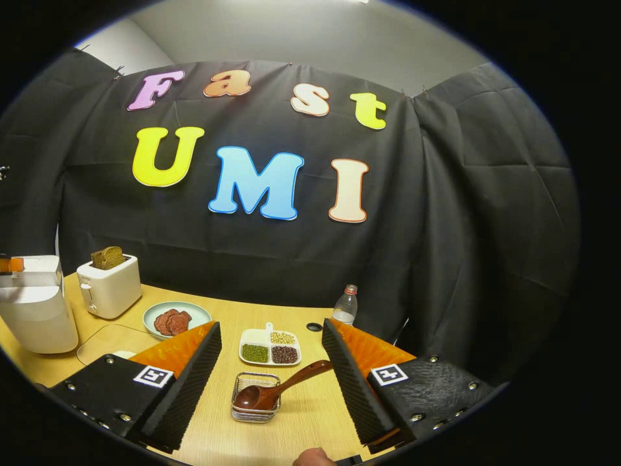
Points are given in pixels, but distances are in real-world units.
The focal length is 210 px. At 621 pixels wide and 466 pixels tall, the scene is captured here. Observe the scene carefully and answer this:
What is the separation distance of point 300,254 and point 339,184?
1.199 ft

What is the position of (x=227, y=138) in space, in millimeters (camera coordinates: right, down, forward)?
(-324, -451, 732)

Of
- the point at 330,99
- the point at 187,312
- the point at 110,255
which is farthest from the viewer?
the point at 330,99

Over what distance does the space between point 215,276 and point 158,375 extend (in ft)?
2.643

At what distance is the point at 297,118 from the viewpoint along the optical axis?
793 mm

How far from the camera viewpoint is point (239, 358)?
39.0 cm

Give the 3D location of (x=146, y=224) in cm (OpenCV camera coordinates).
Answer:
(-67.9, -4.2, 67.8)

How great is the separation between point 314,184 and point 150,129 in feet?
2.596

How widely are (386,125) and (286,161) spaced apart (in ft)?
1.902

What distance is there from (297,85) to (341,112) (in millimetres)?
266

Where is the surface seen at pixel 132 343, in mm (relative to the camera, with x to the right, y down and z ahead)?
(-415, 315, 295)

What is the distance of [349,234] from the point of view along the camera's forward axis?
0.875 meters

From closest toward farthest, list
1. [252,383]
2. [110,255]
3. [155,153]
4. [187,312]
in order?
[252,383], [110,255], [187,312], [155,153]

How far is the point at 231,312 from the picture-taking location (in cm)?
60.6

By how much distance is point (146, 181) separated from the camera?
2.123ft

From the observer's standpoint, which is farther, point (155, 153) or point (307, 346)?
point (155, 153)

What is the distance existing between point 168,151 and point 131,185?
23.7 cm

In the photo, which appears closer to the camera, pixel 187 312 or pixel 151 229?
pixel 187 312

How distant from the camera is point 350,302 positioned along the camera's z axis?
48.2cm

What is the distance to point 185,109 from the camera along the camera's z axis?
0.656m

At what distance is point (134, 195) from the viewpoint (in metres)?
0.641

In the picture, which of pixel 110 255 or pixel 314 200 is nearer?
pixel 110 255

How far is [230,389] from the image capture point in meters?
0.281
